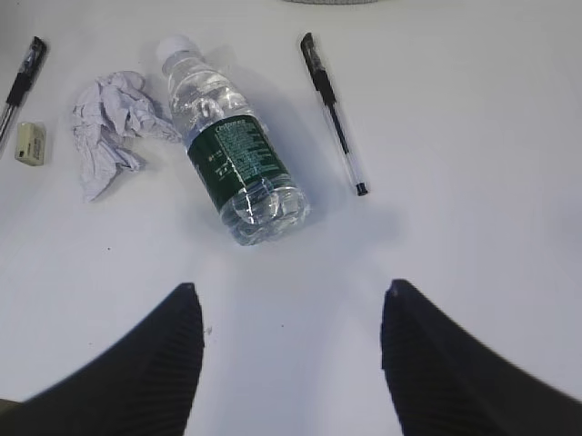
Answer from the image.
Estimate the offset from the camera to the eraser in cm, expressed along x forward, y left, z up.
37.5, 21.9, 4.9
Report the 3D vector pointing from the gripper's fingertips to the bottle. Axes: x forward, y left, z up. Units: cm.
19.3, 4.1, 6.4
